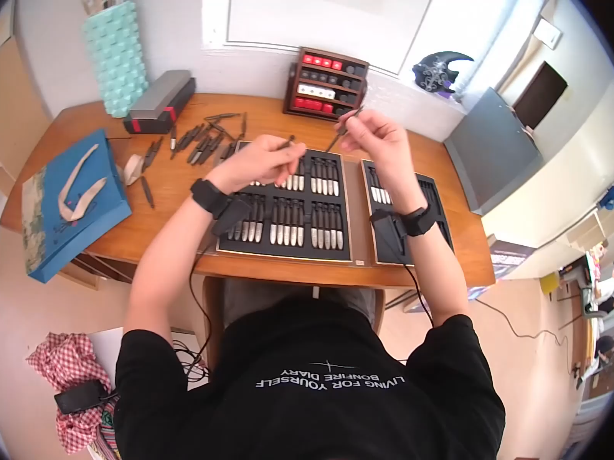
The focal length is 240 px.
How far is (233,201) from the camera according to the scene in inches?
12.95

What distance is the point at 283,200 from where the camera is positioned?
1.390 ft

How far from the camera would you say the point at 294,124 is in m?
0.553

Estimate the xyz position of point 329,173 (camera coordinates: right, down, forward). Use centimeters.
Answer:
(4.6, -11.6, 47.4)

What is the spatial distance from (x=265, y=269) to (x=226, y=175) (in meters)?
0.158

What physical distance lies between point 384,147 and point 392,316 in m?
1.036

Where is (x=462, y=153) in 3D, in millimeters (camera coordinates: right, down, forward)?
(510, -245, 616)

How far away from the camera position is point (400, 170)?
28.8 centimetres

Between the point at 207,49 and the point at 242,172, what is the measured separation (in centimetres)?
44.9

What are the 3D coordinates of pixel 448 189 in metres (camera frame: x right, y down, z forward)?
(0.406, -0.113, 0.578)

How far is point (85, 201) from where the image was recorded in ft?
0.901

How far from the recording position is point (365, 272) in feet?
1.363

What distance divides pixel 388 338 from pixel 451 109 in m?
0.954

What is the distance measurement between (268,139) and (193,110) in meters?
0.344

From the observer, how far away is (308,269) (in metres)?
0.386

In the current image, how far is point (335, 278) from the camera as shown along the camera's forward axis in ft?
1.319

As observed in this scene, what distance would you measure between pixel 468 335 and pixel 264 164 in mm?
389

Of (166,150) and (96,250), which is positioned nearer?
(96,250)

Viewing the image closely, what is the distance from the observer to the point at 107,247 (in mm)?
315
